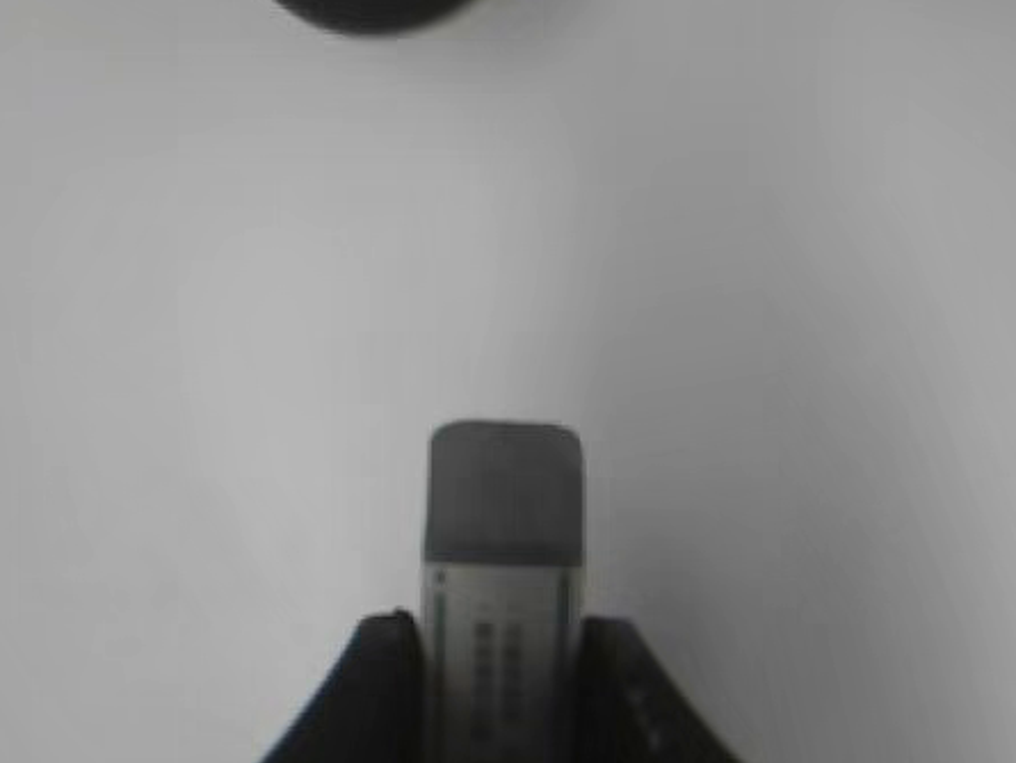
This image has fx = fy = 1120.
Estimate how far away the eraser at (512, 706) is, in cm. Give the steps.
Real size: about 1.4 cm
Opposite edges: (427, 703), (569, 709)
Size in pixels = sqrt((569 - 427)^2 + (709 - 703)^2) = 142 px
Distance = focal length * real size / size in pixels = 1120 * 1.4 / 142 = 11.0 cm
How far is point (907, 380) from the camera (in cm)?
27.7
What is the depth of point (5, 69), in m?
0.287
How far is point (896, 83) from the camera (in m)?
0.279
